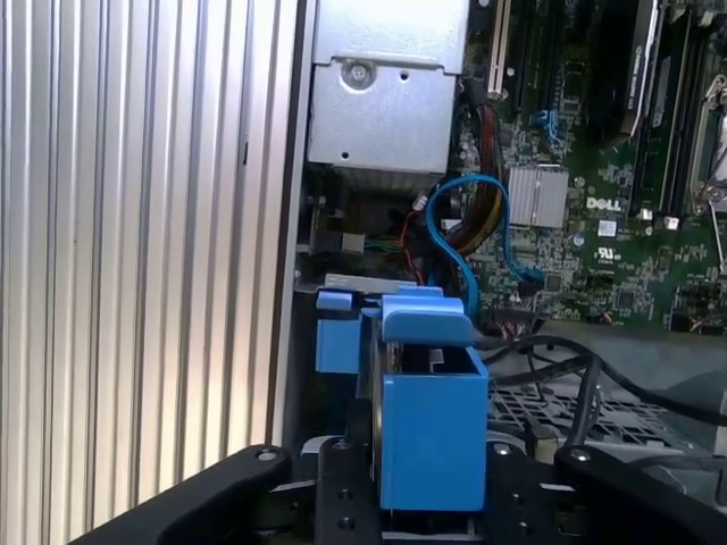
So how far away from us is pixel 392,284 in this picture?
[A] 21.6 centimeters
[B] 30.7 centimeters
[A] 21.6 centimeters
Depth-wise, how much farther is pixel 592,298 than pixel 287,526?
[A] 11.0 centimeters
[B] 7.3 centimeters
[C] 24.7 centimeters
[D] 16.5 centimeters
[C] 24.7 centimeters
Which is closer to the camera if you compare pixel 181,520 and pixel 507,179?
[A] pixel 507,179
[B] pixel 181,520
[B] pixel 181,520
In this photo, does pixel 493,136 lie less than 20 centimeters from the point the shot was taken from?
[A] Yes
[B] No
[B] No
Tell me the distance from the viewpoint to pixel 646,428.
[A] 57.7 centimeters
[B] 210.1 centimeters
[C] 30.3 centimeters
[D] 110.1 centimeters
[C] 30.3 centimeters
